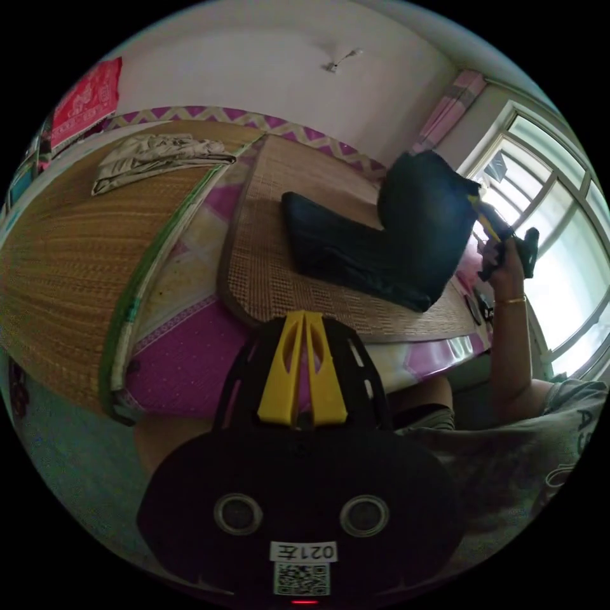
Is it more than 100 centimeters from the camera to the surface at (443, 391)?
no
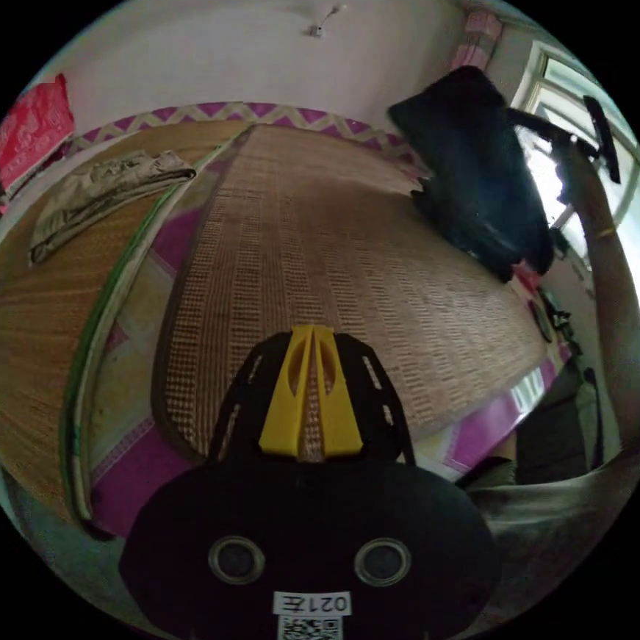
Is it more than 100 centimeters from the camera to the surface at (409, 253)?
no
